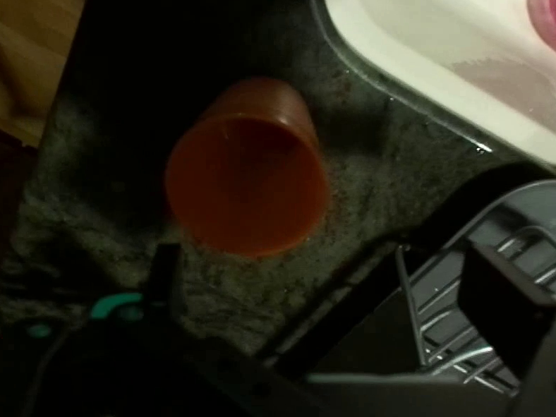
Q1. Say how far the dark speckled counter located at (104, 202) is from the point at (356, 132).
A1. The distance is about 176mm.

Q2. Say how far the point at (314, 86) is from the point at (255, 319).
A2. The distance is about 190mm.

Q3. Say how far the point at (358, 68) is from the point at (339, 99).
A3. The distance is about 20mm.

Q4. Say how far the point at (279, 3) is from the point at (509, 7).
A4. The distance is about 279mm.

Q5. Camera distance of the dark speckled counter located at (104, 202)?
A5. Somewhere near 352mm.

Q6. In terms of distance to the camera, which is greater: the point at (339, 99) or the point at (255, 319)?
A6. I'd go with the point at (255, 319).

Q7. Please tell me the depth of the point at (509, 7) as seen from the camera.
A7. 467mm or so.

Q8. From the camera, how far is the point at (358, 68)?
A8. Close to 294mm.

